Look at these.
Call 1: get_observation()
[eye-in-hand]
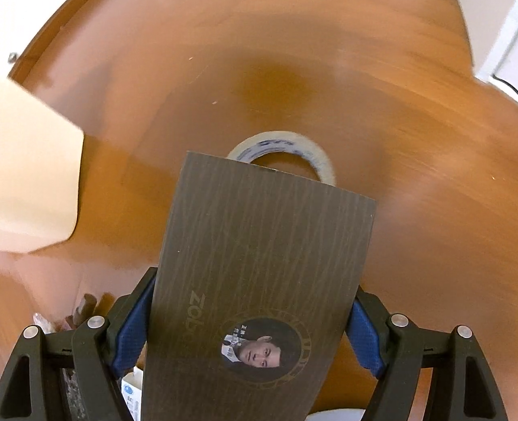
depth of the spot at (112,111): 358 mm
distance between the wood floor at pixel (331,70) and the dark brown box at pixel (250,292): 307 mm
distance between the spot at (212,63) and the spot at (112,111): 194 mm
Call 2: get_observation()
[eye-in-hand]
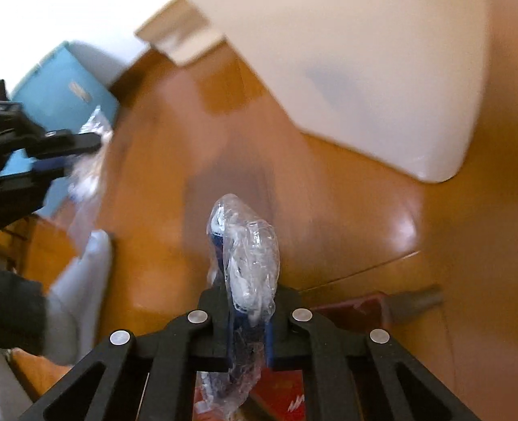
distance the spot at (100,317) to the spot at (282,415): 371 mm
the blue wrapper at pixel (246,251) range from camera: 99 mm
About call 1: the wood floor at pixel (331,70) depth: 285 mm
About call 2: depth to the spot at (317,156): 260 mm
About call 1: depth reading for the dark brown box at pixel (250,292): 92 mm
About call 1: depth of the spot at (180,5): 402 mm
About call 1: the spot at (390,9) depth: 284 mm
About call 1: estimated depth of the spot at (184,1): 404 mm
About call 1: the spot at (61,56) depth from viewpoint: 522 mm
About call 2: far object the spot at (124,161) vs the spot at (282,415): the spot at (124,161)
